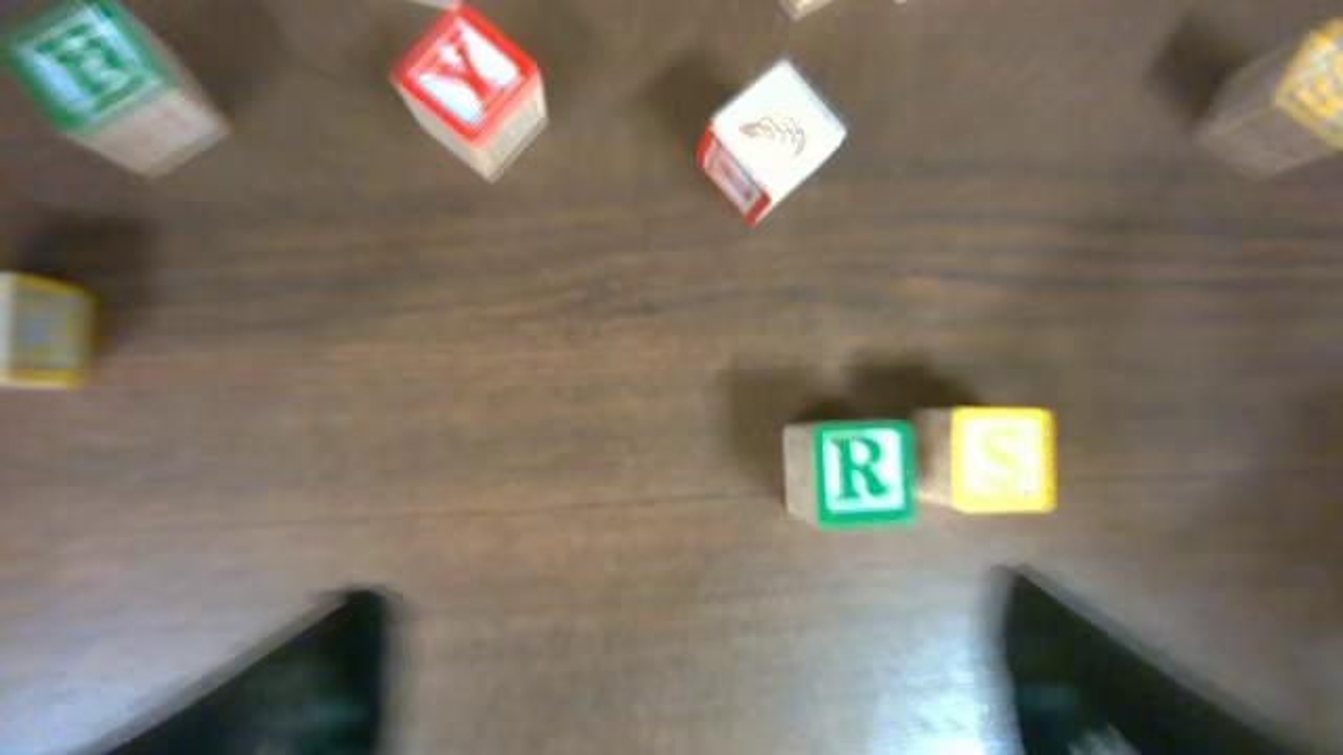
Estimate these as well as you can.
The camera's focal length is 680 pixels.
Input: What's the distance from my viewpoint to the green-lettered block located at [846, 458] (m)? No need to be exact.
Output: 0.20
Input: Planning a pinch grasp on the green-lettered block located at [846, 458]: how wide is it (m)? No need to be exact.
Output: 0.04
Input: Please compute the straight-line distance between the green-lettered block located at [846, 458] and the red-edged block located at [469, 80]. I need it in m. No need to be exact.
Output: 0.15
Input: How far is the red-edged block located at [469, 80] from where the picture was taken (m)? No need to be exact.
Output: 0.19
